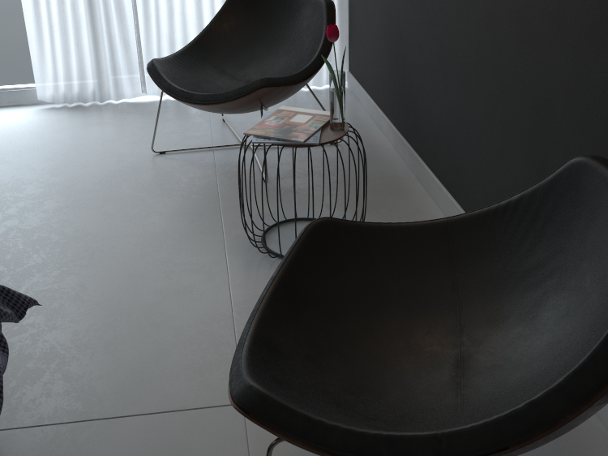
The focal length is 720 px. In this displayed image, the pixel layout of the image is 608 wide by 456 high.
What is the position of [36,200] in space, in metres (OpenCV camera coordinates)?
(-1.13, -0.12, 2.97)

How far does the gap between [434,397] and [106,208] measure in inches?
71.4

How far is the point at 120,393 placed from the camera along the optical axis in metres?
1.93

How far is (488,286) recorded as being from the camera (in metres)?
1.66

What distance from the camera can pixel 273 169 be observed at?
3218 mm

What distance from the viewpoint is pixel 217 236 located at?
2.67 m

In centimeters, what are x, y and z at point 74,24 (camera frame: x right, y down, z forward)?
(-130, -114, 389)

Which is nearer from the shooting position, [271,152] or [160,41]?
[271,152]

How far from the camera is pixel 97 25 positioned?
3907 millimetres

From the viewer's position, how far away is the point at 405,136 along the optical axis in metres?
3.23

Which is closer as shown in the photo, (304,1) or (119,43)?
(304,1)

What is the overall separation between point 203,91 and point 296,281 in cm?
182

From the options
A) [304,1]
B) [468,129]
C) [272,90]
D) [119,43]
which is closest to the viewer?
[468,129]

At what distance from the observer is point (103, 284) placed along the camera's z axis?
2393mm

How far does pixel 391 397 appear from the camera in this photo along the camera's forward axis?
1486 millimetres

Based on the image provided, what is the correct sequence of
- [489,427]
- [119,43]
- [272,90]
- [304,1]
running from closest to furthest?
1. [489,427]
2. [272,90]
3. [304,1]
4. [119,43]

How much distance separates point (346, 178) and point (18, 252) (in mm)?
1367

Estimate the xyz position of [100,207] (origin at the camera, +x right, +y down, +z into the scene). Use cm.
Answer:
(-83, -8, 290)

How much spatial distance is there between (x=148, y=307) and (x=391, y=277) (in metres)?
0.88

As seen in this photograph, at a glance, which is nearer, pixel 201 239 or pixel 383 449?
pixel 383 449

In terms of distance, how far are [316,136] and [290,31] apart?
1276mm

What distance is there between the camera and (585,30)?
1676 millimetres

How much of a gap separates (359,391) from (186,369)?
2.22ft
